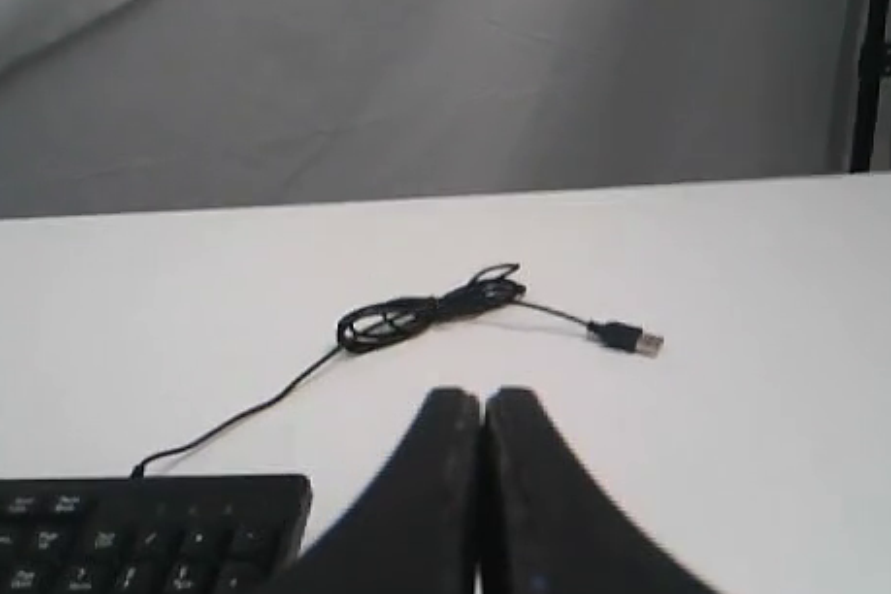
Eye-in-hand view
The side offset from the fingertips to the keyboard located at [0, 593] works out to 17.0 cm left.
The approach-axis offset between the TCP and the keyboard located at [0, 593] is 18.6 cm.
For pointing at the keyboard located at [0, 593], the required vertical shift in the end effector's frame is down.
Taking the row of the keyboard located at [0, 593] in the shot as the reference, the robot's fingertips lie above it.
